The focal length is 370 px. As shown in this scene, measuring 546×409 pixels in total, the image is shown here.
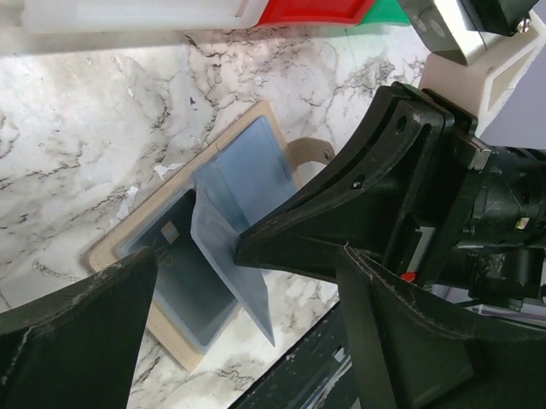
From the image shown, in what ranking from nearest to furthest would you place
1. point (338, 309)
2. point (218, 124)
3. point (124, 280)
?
point (124, 280), point (218, 124), point (338, 309)

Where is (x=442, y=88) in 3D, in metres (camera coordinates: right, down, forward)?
(0.083, -0.057, 0.183)

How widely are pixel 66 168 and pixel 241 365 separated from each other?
0.182m

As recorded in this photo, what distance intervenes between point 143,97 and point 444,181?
15.7 cm

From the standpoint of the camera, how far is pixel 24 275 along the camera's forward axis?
15.9cm

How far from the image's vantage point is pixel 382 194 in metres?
0.181

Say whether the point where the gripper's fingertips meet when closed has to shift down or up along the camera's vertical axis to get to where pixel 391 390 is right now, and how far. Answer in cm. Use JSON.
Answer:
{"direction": "down", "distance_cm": 2.5}

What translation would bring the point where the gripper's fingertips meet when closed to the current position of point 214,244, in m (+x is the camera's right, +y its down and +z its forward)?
(-0.021, 0.001, 0.049)

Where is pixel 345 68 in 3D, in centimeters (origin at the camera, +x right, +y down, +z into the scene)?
(6.8, -12.6, 34.6)

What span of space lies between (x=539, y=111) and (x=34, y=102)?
2.372 ft

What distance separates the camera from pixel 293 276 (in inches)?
12.06

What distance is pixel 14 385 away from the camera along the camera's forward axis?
6.1cm

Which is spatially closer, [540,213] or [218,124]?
[540,213]

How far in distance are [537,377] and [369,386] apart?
0.066 metres

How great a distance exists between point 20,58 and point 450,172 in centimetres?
19.2

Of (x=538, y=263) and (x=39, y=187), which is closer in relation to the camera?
(x=39, y=187)

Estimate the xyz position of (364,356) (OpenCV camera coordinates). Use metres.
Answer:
(0.027, 0.045, 0.110)

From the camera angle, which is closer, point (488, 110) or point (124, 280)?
point (124, 280)

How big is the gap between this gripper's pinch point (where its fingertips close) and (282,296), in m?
0.161

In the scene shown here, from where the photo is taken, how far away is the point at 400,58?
43.2cm

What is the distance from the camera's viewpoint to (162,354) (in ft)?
0.707

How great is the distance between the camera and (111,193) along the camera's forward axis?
0.186m

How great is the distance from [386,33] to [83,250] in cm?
37.5

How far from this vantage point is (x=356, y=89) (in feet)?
1.184

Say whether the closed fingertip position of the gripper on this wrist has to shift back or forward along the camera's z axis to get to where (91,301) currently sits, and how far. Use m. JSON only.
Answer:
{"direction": "back", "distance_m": 0.059}

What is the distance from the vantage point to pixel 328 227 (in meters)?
0.194

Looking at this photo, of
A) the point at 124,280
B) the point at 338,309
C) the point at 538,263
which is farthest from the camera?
the point at 538,263
